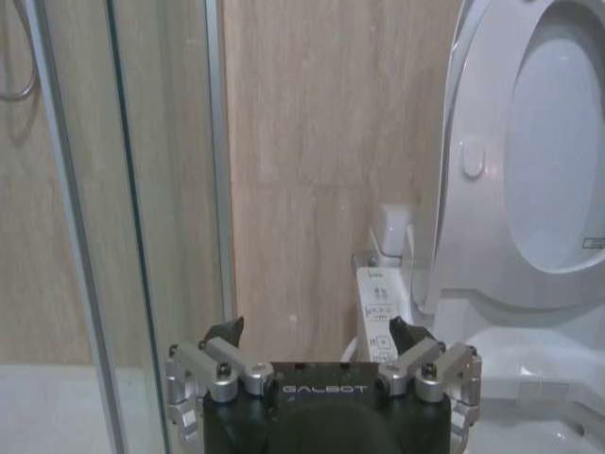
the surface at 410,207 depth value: 675mm
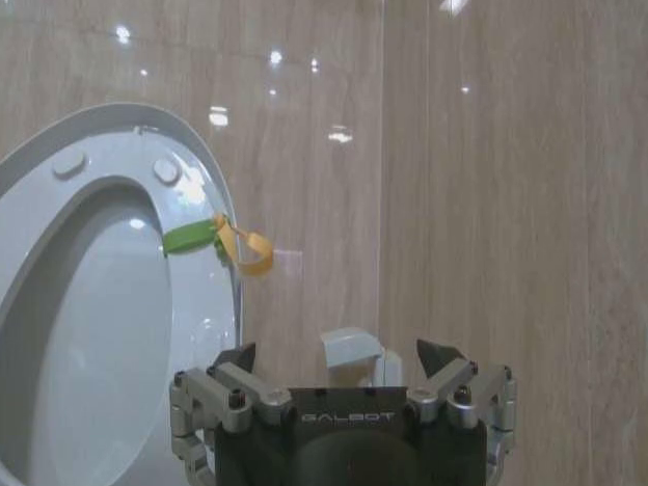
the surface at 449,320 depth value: 451mm
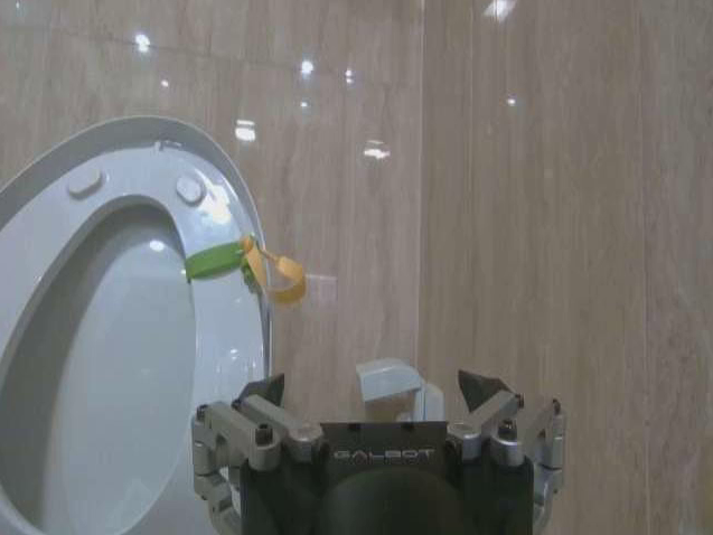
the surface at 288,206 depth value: 768mm
